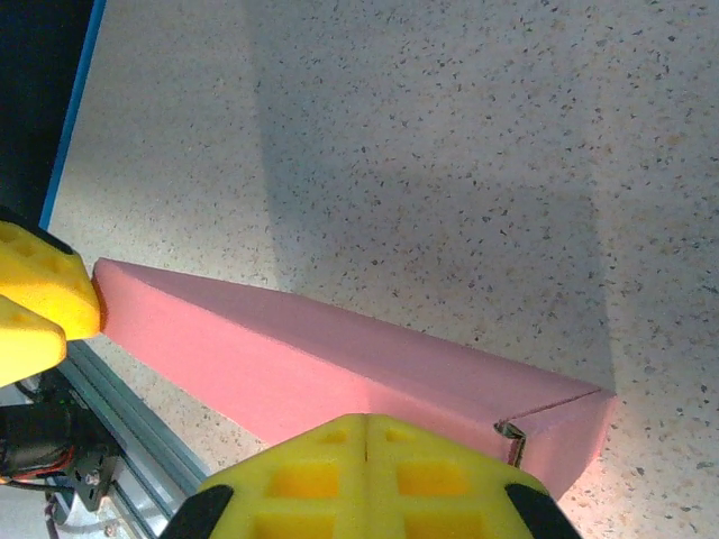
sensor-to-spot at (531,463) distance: 90 mm
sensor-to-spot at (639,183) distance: 185 mm
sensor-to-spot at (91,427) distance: 438 mm
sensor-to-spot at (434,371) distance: 122 mm
